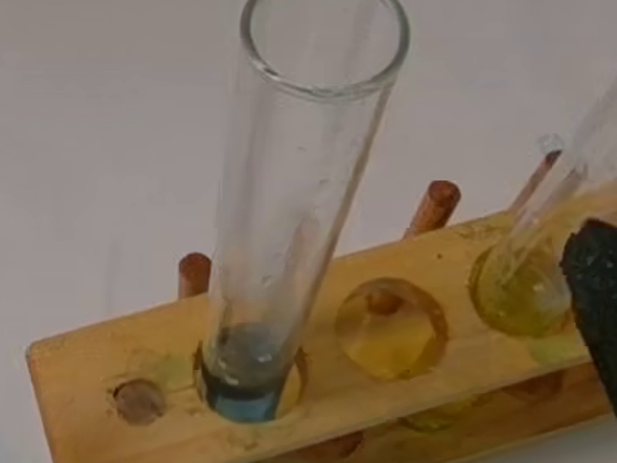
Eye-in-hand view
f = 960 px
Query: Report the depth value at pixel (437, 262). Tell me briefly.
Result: The distance from the camera to pixel (437, 262) is 21.6cm.
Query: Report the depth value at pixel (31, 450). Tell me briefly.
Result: The distance from the camera to pixel (31, 450) is 26.7cm.
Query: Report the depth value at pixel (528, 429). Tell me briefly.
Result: The distance from the camera to pixel (528, 429) is 28.2cm.
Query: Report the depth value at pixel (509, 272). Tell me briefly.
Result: The distance from the camera to pixel (509, 272) is 20.2cm.
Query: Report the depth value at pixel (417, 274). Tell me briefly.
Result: The distance from the camera to pixel (417, 274) is 21.4cm.
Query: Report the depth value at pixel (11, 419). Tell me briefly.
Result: The distance from the camera to pixel (11, 419) is 27.1cm.
